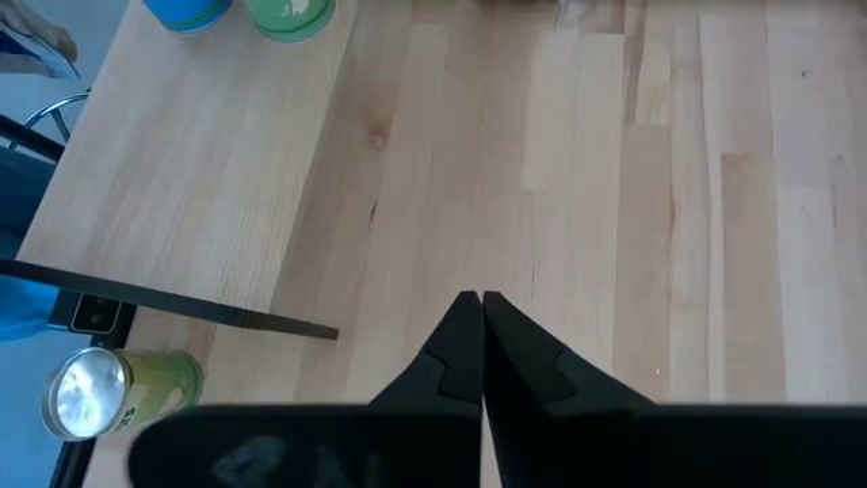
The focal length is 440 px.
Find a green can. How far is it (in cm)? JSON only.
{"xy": [300, 21], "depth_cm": 31.7}
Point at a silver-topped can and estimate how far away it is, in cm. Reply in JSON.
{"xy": [113, 388], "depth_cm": 32.6}
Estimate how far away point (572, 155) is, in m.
0.44
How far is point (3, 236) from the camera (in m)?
0.73
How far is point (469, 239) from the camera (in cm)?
42.7
